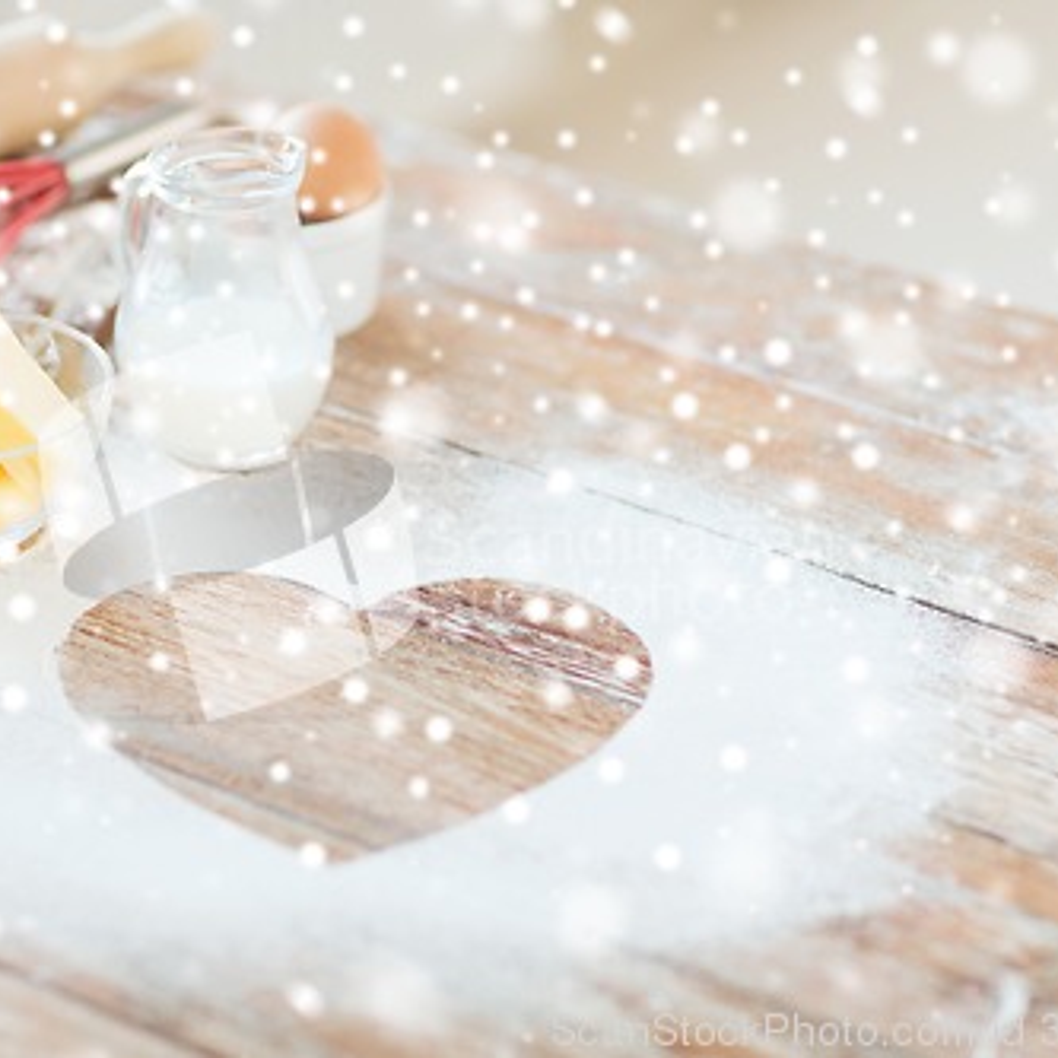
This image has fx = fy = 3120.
<question>How far does the glass jug lie from the point of view of this shot? In inches, please. No need to be exact.</question>
<answer>41</answer>
<question>Find the distance between the white bowl and the camera. In inches, please. No need to be exact.</question>
<answer>44</answer>
<question>what is distance of point <583, 614> to the camera
In inches, please. No need to be exact.</question>
<answer>38</answer>
<question>how far is it the white bowl at <351, 262> to the glass jug at <220, 300>
In inches, please. No need to be exact.</question>
<answer>4</answer>
